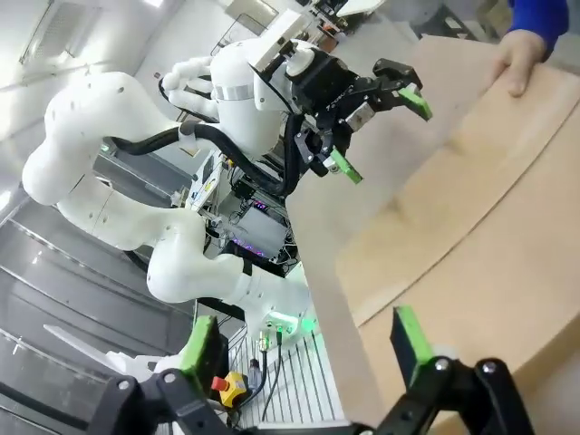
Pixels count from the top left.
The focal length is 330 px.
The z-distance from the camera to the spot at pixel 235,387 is 0.634 metres.
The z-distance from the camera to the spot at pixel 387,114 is 0.701 metres.
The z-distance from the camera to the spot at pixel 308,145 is 0.376 metres.
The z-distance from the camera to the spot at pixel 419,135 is 0.567 metres.
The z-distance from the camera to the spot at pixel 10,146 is 2.685 metres.
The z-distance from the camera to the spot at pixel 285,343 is 0.662 metres.
